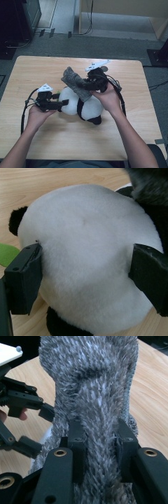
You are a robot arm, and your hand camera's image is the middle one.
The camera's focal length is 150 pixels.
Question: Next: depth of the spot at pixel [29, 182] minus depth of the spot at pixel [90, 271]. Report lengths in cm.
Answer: 16.7

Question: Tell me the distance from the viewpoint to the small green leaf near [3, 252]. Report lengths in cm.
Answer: 17.8

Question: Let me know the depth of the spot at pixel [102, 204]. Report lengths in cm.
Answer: 12.7

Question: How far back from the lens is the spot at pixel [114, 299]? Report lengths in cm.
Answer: 11.2

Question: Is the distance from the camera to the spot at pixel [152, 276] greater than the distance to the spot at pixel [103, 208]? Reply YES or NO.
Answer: NO

